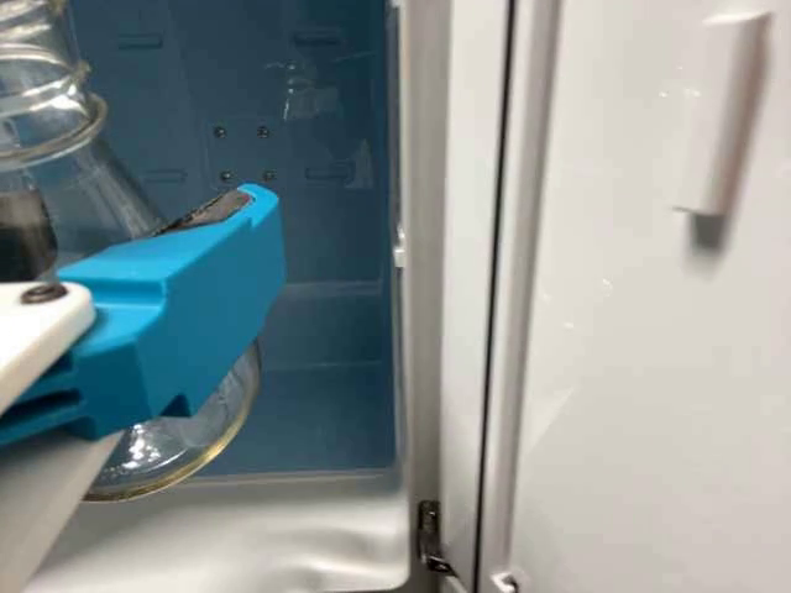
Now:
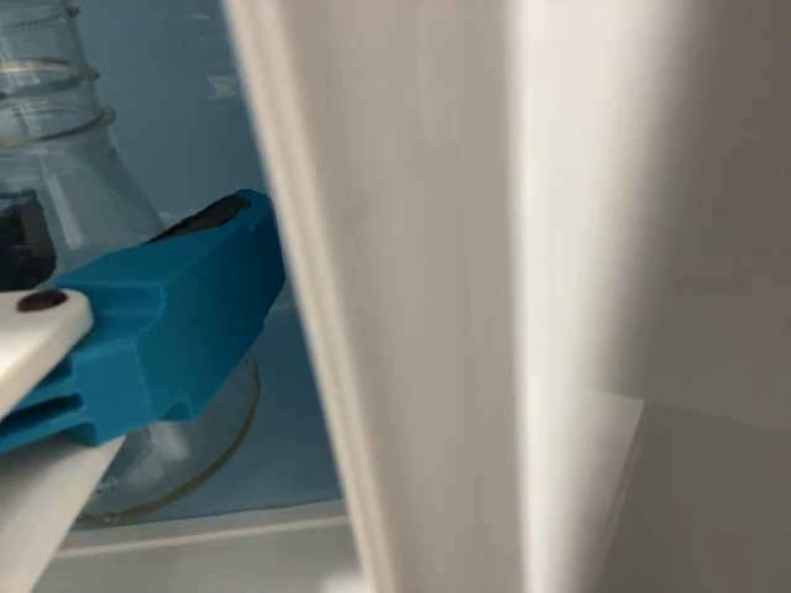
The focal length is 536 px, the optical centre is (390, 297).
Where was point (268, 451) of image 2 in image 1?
[331, 452]
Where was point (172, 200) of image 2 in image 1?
[273, 308]
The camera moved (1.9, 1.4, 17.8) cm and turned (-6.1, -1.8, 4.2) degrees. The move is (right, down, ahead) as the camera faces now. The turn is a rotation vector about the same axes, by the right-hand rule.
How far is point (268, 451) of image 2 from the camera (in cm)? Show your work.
Same point in image 1: (331, 452)
Lens distortion: small
Corrected for the turn = (331, 452) rotated by (6.1, 1.8, -4.2) degrees = (358, 395)
Parallax in x = 358 - 268 = 90 px
Pixels from centre = 358 - 390 = -32 px
Depth = (focal length * move right - pixels from centre * move ahead) / parallax = (536 * 1.9 - (-32) * 17.8) / 90 = (1018.4 - (-569.6)) / 90 = 1588 / 90 = 17.6 cm
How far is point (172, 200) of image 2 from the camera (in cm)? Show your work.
Same point in image 1: (273, 308)
Lens distortion: small
Corrected for the turn = (273, 308) rotated by (6.1, 1.8, -4.2) degrees = (289, 259)
Parallax in x = 289 - 172 = 117 px
Pixels from centre = 289 - 390 = -101 px
Depth = (focal length * move right - pixels from centre * move ahead) / parallax = (536 * 1.9 - (-101) * 17.8) / 117 = (1018.4 - (-1797.8)) / 117 = 2816.2 / 117 = 24.1 cm
